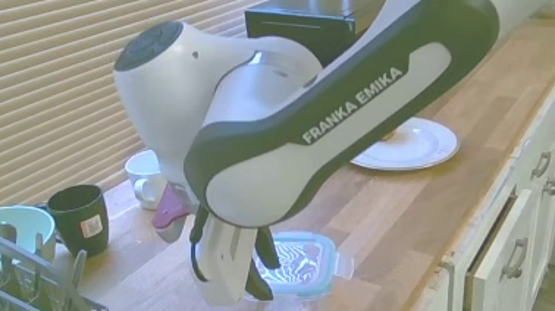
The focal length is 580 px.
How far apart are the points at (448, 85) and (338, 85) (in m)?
0.075
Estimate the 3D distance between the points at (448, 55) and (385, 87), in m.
0.046
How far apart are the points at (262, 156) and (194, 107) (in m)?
0.117
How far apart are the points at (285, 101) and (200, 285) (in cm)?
22.0
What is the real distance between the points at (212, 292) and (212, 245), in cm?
5.3
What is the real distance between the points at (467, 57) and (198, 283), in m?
0.341
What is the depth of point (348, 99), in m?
0.391
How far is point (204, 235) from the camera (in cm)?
55.6
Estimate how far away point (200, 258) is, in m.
0.541
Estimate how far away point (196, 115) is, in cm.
50.4
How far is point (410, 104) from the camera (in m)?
0.397
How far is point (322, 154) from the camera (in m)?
0.418
